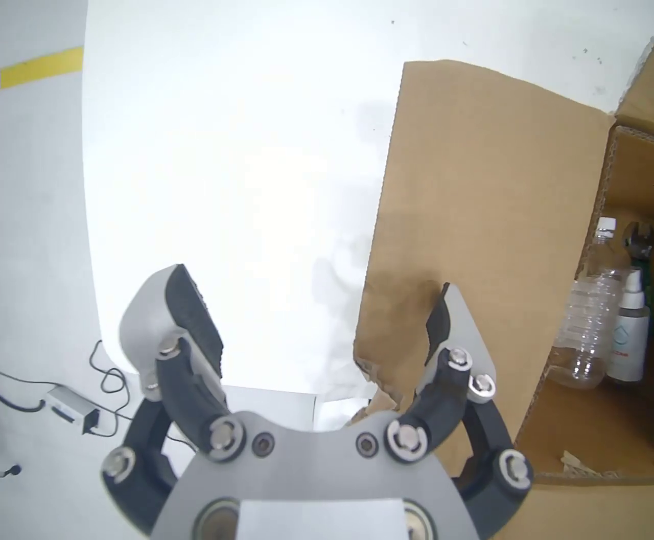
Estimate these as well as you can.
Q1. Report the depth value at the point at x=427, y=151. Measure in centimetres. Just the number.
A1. 11.1

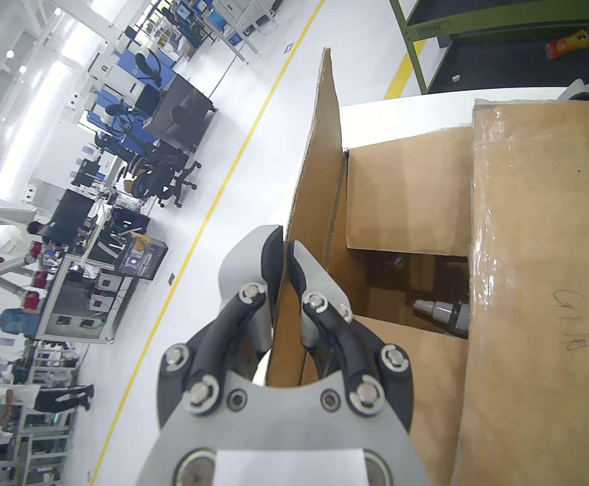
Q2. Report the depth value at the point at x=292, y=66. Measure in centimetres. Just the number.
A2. 220.2

